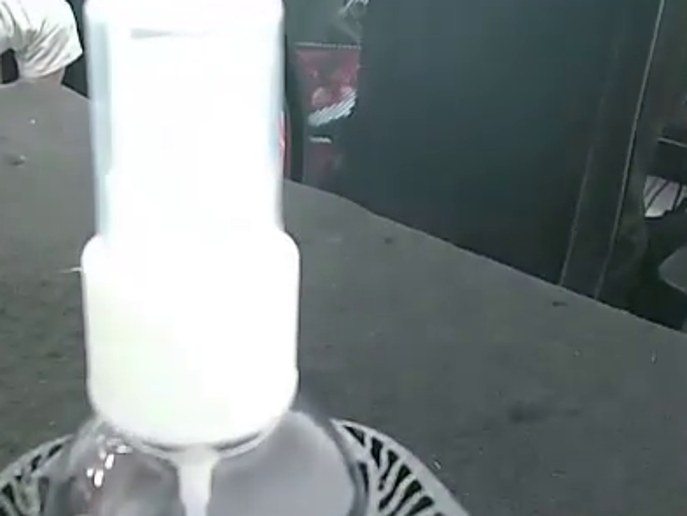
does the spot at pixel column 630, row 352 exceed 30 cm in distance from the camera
Yes

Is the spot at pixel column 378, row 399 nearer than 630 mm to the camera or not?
Yes

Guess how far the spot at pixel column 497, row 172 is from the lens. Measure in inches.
Roughly 31.7 in

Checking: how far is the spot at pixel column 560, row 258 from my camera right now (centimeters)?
Roughly 80.6 cm

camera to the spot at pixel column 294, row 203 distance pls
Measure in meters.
Roughly 0.548 m

